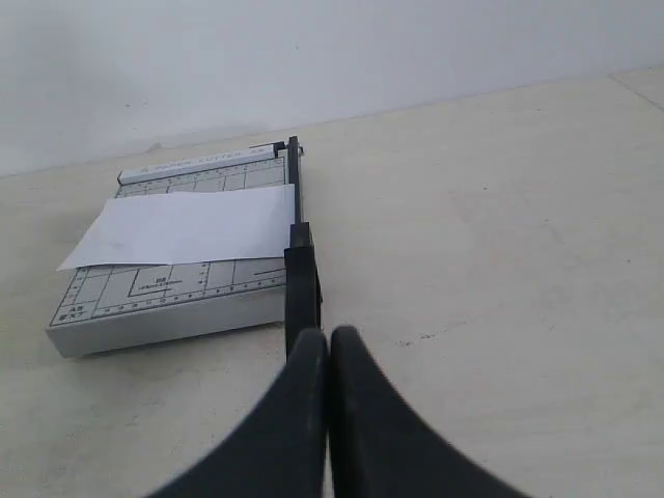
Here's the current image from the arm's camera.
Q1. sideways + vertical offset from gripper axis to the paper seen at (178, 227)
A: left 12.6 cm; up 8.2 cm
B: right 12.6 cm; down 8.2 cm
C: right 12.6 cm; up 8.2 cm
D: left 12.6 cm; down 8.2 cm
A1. D

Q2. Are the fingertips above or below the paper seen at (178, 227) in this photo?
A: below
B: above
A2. A

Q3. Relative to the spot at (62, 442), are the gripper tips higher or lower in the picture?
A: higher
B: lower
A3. A

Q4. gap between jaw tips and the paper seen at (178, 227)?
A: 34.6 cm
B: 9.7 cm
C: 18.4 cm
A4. A

